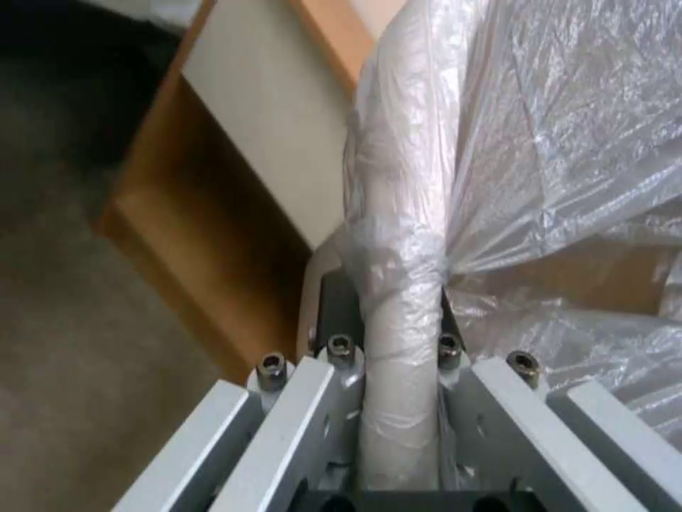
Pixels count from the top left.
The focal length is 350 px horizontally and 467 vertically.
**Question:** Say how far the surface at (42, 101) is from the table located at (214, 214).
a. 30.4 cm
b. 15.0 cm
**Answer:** a

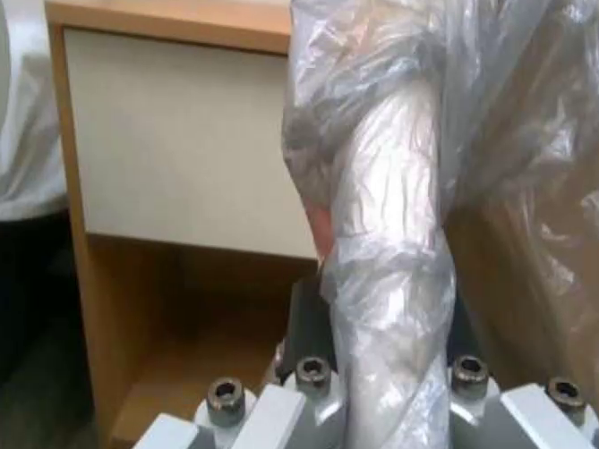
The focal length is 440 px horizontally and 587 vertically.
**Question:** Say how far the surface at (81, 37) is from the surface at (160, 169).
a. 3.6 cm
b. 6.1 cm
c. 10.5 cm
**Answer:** c

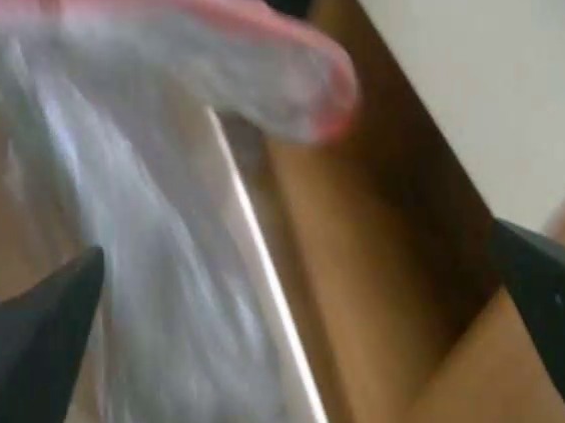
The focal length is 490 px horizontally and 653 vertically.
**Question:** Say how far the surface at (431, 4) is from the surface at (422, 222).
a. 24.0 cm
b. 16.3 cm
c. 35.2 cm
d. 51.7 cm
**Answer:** c

